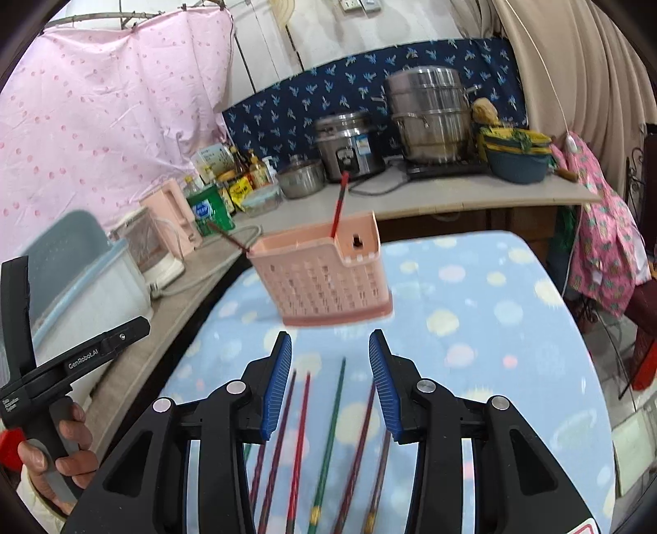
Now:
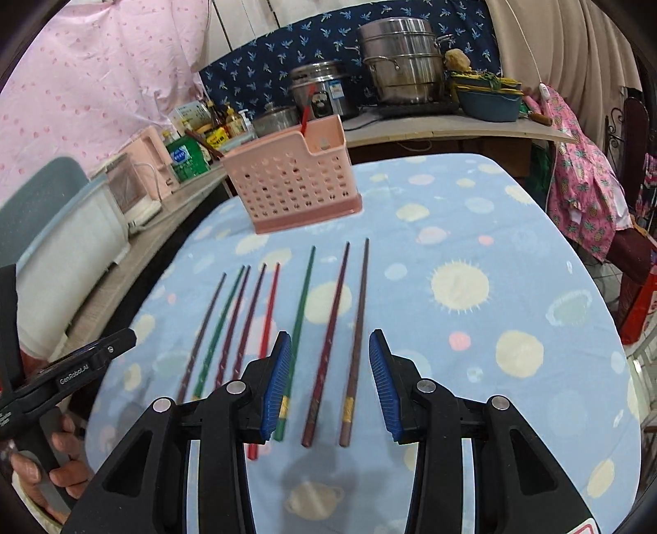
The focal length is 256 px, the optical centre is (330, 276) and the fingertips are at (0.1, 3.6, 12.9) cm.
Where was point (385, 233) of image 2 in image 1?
[415, 348]
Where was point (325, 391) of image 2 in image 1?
[351, 510]
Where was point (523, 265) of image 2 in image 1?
[541, 389]
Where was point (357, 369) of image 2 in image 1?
[379, 490]
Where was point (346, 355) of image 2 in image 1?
[371, 479]
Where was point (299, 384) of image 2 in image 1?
[329, 499]
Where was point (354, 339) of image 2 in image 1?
[380, 465]
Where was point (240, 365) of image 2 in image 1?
[274, 476]
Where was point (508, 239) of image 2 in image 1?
[532, 356]
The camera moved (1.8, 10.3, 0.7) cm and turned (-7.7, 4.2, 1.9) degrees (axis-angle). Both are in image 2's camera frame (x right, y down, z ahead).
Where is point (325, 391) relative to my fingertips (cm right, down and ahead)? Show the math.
Same point in image 1: (351, 510)
Lens distortion: too large to triangulate
Depth by eye ≈ 19.4 cm
Right of the camera ≈ -0.4 cm
Down from the camera ≈ 9.5 cm
From the fingertips = (right, down, depth) − fingertips = (-0.4, 9.5, 19.4) − (0.1, 3.6, 12.9) = (-0.5, 5.9, 6.5) cm
Between the fingers? no
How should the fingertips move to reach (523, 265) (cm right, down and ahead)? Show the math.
Same point in image 1: (541, 389)
Lens distortion: too large to triangulate
Depth by eye ≈ 21.6 cm
Right of the camera ≈ 20.8 cm
Down from the camera ≈ -1.1 cm
From the fingertips = (right, down, depth) − fingertips = (20.8, -1.1, 21.6) − (0.1, 3.6, 12.9) = (20.7, -4.7, 8.7) cm
Between the fingers? no
